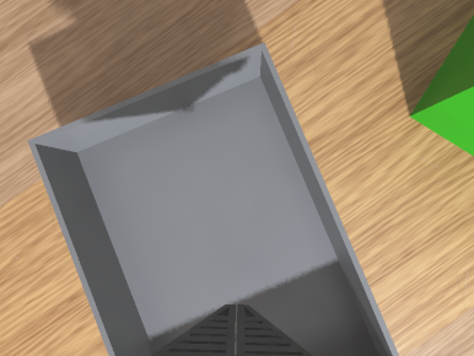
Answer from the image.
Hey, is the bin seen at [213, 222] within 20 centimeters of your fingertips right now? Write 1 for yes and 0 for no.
1

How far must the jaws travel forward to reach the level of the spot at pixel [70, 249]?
3.7 centimeters in the pointing direction.

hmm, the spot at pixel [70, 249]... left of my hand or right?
I'm going with left.

